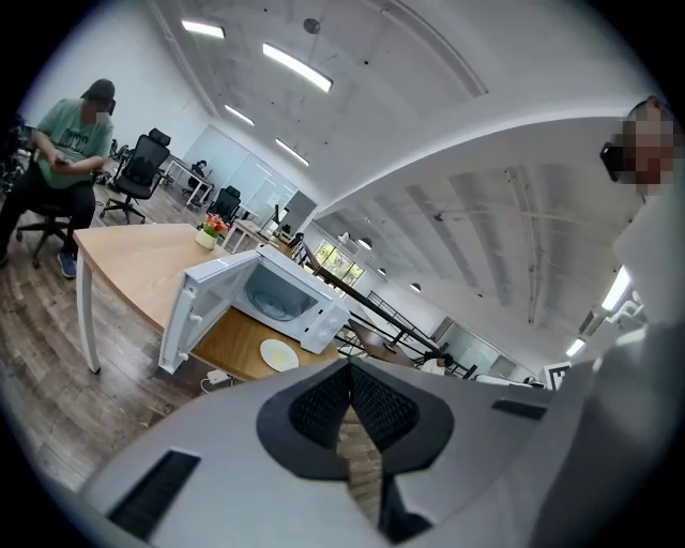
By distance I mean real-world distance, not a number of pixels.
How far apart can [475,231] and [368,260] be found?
4391 mm

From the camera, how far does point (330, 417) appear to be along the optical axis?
0.078 meters

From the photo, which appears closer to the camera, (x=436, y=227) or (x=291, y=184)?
(x=436, y=227)

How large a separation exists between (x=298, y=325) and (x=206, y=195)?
5286mm

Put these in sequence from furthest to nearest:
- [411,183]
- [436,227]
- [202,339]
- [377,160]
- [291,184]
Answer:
[291,184] > [436,227] > [377,160] > [411,183] > [202,339]

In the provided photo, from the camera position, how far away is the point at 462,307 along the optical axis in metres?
5.417

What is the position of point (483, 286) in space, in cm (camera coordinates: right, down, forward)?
(441.2, 30.3, 424.4)

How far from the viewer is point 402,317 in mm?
6725

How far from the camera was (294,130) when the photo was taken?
139.88 inches

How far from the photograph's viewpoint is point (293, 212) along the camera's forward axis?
498.8 centimetres

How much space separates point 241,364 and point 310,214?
546.2cm

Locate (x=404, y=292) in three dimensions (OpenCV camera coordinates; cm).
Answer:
(264.9, 71.6, 699.7)

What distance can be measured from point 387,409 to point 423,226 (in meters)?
4.851

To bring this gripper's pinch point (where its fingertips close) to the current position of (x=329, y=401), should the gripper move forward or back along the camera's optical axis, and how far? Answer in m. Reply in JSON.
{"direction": "back", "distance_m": 0.030}

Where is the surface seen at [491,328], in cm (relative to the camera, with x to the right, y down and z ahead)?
(554.3, 193.9, 471.8)

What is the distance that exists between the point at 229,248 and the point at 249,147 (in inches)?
140.73

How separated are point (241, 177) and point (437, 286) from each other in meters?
8.048

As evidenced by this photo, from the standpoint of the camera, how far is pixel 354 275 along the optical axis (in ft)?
21.987

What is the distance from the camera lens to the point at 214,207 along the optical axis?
2.570 metres

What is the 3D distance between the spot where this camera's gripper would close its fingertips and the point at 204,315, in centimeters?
40.1

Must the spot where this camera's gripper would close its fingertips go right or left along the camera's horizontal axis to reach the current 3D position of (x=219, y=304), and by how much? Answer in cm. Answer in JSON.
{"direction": "left", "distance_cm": 37.5}

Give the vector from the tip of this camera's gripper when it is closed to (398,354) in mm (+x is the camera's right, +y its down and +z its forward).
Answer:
(597, 828, 1565)

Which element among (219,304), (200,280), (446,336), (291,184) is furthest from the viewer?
(446,336)

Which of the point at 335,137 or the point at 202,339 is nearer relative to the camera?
the point at 202,339

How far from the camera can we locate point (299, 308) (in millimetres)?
765

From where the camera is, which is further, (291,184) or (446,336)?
(446,336)

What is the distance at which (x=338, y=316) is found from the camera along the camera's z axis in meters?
0.640
